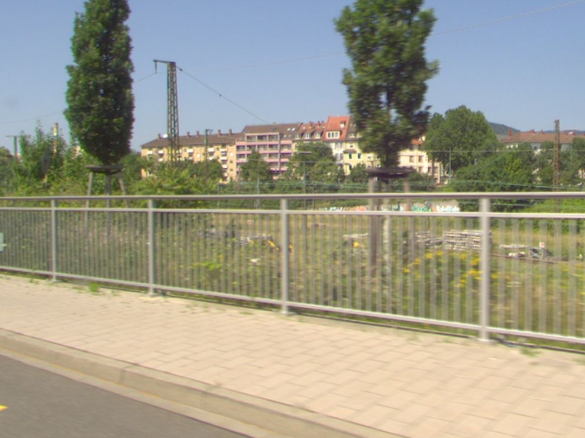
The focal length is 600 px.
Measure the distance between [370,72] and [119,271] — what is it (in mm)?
4832

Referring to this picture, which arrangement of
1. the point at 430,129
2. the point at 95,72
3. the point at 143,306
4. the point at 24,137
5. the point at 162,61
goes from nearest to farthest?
the point at 143,306 → the point at 430,129 → the point at 95,72 → the point at 24,137 → the point at 162,61

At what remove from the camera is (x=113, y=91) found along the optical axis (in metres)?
12.8

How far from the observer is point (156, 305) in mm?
7760

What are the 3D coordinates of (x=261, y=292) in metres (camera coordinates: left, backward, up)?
(0.37, -8.08, -0.92)

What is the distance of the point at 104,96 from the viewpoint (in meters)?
12.8

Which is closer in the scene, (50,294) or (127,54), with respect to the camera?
(50,294)

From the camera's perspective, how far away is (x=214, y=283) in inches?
330

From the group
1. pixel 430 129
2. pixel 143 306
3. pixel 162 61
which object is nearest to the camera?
pixel 143 306

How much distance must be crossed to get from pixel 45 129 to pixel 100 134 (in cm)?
2247

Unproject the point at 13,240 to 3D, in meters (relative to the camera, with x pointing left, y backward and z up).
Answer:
(4.71, -11.29, -0.34)

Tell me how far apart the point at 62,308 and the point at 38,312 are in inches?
10.1

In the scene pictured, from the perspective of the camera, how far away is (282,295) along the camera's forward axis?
7132mm

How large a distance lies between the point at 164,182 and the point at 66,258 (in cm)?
998

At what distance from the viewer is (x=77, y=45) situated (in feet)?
42.1

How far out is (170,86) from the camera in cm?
4275

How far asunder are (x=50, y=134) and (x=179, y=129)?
37.2ft

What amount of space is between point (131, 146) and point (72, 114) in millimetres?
1252

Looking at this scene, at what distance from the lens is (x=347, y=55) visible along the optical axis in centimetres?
828

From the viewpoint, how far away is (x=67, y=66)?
42.0ft

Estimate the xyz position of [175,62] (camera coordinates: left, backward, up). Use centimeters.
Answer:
(780, -4242, 1029)

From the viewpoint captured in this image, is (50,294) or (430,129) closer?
(430,129)

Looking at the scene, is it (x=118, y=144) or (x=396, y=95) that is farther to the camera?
(x=118, y=144)
